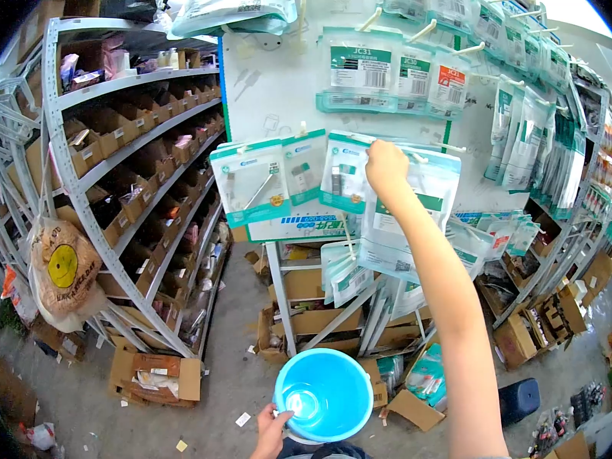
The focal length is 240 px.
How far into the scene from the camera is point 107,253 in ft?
2.080

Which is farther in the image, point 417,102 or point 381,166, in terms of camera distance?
point 417,102

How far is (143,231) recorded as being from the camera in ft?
2.998

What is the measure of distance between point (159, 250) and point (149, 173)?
396 millimetres

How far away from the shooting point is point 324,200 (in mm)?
446

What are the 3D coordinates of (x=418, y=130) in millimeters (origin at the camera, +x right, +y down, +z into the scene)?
(236, -212, 427)

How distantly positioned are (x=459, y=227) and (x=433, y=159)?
28.7 centimetres

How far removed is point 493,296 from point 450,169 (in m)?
1.944

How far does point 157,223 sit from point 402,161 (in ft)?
3.928

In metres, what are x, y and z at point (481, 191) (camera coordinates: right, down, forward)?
(0.507, -0.117, 0.535)

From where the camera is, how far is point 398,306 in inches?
21.26

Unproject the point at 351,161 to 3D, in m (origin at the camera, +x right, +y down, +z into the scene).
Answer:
(0.082, -0.123, 0.407)

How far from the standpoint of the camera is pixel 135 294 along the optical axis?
777 mm

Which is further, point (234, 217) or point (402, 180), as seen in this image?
point (234, 217)

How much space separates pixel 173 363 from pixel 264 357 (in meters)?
0.634

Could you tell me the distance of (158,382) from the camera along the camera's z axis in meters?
1.073

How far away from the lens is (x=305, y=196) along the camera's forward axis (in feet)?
1.510

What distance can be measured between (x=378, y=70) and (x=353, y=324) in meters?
1.022

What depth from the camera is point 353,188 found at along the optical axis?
1.387 feet

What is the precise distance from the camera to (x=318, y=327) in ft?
3.218
